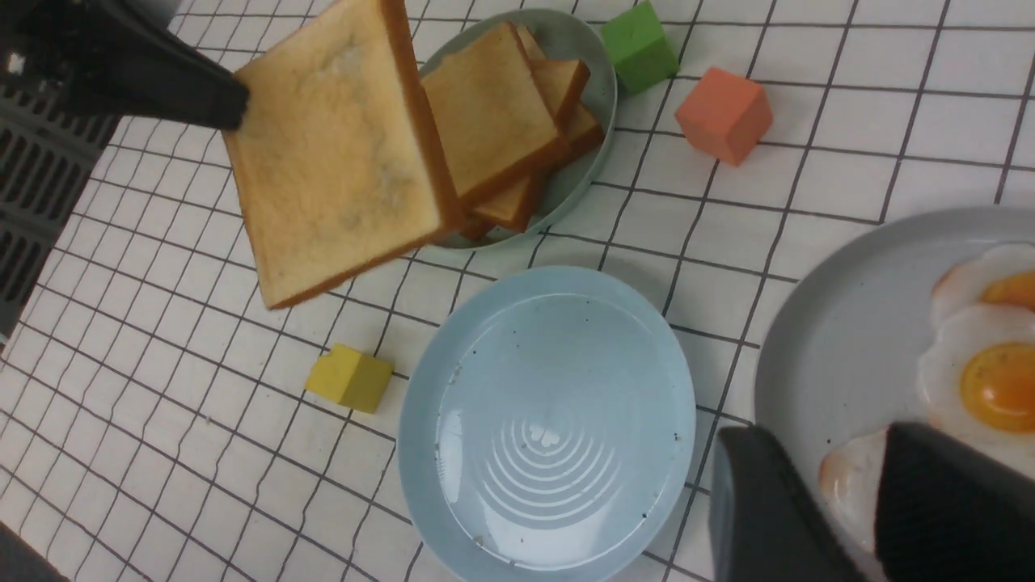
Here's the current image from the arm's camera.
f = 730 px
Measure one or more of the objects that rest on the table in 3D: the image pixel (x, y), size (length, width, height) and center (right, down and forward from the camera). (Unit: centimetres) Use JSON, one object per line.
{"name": "orange cube", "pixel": [726, 114], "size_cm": [4.1, 3.9, 3.4], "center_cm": [12.1, -9.6, 42.4]}
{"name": "yellow cube", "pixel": [344, 376], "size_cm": [3.7, 3.5, 3.4], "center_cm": [-11.1, 5.9, 49.4]}

